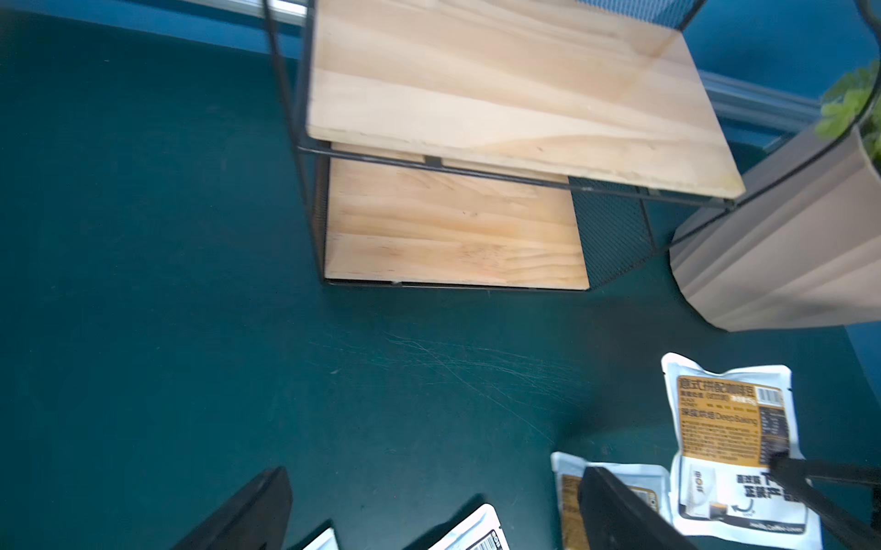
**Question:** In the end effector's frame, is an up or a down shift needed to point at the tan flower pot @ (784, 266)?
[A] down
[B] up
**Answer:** [A] down

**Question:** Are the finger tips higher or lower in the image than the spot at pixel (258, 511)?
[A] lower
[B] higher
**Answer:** [B] higher

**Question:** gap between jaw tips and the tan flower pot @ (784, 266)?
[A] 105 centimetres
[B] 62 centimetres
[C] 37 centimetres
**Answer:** [C] 37 centimetres

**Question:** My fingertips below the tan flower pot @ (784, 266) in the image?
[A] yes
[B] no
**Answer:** [A] yes

